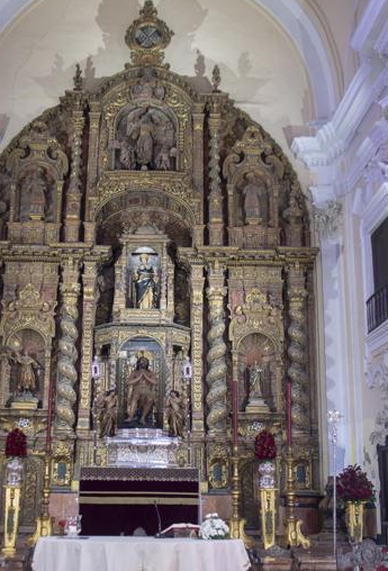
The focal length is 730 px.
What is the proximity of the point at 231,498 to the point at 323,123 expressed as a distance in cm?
788

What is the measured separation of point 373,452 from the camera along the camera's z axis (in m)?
12.6

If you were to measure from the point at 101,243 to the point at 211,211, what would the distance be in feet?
8.17

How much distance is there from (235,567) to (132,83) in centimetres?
1207

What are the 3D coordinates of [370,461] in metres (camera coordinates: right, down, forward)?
(3.04, 3.04, 12.56)

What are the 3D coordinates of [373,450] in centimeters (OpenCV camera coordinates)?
(311, 286, 1264)

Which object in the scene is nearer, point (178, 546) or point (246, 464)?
point (178, 546)

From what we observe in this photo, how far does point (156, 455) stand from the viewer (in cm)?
1332

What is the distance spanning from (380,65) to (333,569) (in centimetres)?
803

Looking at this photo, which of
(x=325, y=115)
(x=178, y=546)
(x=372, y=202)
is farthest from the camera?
(x=325, y=115)

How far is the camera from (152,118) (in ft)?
52.7

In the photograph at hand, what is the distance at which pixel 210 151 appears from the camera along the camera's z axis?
15707 mm

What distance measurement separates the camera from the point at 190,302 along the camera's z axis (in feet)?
49.3

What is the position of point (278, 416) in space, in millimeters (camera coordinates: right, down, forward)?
(1635, 2545, 14107)

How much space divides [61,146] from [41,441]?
20.6 feet

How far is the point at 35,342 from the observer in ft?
47.2

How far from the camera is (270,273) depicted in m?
15.2

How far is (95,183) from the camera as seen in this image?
1529 cm

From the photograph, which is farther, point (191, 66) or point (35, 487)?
point (191, 66)

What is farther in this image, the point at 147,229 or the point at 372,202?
the point at 147,229

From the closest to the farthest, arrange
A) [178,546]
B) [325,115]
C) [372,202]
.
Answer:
[178,546] → [372,202] → [325,115]

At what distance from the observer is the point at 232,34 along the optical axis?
641 inches

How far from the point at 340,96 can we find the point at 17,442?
9.08m
